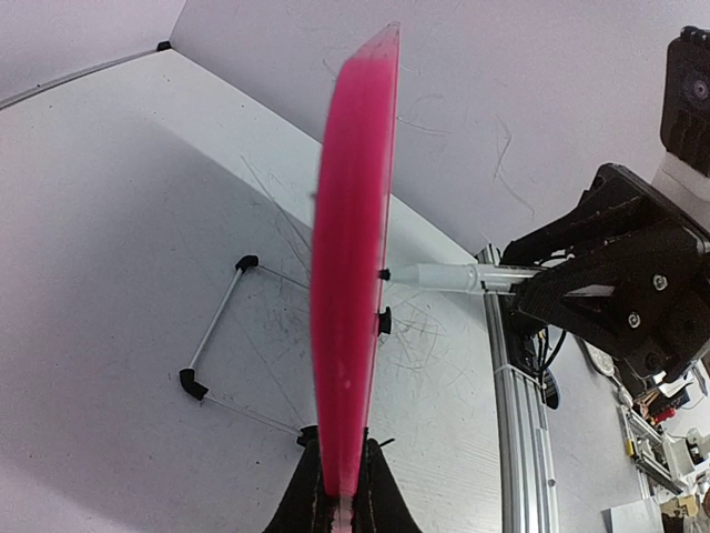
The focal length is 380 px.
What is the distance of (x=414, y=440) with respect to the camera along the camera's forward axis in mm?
341

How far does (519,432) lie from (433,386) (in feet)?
0.495

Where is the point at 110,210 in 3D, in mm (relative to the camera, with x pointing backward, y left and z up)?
(-308, 222, 46)

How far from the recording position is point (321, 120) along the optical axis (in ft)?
2.117

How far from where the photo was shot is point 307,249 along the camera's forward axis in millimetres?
439

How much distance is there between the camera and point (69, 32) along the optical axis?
34.4 cm

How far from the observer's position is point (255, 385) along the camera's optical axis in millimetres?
290

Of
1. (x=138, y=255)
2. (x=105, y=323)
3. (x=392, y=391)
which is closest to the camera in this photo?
(x=105, y=323)

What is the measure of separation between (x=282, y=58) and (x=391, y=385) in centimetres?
54.9

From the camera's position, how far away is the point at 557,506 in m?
0.364

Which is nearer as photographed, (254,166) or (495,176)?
(254,166)

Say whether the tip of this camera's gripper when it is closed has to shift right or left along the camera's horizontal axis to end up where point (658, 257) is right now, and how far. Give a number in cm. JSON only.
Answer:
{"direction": "right", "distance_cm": 12.0}

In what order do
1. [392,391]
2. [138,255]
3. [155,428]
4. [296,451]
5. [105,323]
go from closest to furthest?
1. [155,428]
2. [105,323]
3. [296,451]
4. [138,255]
5. [392,391]

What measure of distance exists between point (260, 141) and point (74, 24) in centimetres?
33.1

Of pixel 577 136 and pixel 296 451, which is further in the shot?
pixel 577 136

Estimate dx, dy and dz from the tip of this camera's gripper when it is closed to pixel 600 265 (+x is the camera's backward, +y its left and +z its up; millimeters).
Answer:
(-24, -94, 49)

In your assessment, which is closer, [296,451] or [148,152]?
[296,451]

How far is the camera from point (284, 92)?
62.4 cm

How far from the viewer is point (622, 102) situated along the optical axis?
0.511 metres

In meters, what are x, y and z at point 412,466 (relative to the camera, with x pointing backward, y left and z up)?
(-0.318, -0.063, -0.196)

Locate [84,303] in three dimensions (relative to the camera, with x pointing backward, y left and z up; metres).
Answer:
(-0.242, 0.201, -0.034)

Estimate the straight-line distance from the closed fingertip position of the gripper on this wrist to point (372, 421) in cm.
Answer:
25.7

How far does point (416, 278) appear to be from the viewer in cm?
12.0

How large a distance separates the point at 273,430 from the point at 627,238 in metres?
0.268

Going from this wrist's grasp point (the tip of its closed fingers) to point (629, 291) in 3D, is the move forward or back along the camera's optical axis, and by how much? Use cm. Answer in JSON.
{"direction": "forward", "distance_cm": 3.6}

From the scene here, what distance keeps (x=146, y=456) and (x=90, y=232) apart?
19.6cm

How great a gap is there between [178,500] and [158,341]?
12.1 cm
